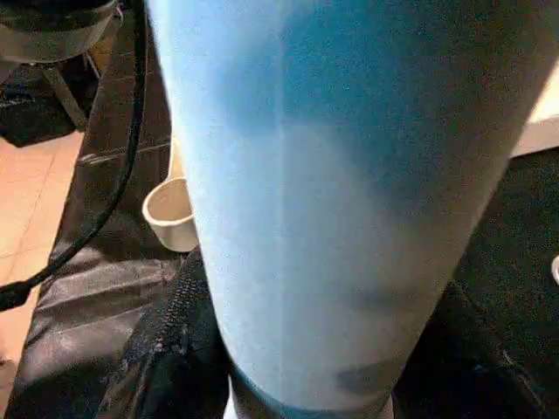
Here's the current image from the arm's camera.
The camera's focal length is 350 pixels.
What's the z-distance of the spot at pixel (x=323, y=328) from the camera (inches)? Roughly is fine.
2 inches
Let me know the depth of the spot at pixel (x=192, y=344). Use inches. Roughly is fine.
3 inches
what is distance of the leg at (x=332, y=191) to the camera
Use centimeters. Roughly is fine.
4 centimeters
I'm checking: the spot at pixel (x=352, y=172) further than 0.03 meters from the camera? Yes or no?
Yes
